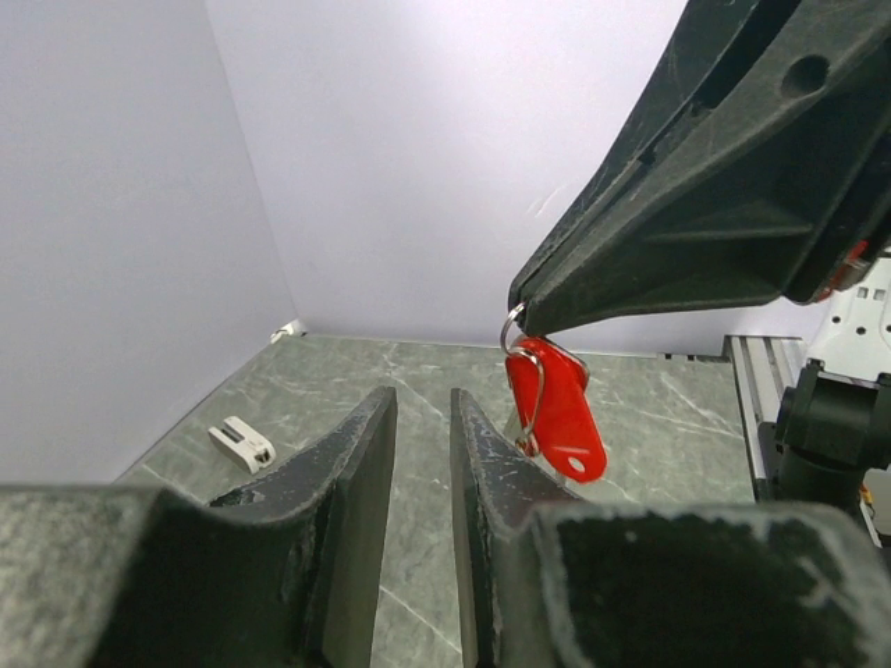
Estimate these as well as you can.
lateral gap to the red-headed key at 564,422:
right 3.1 cm
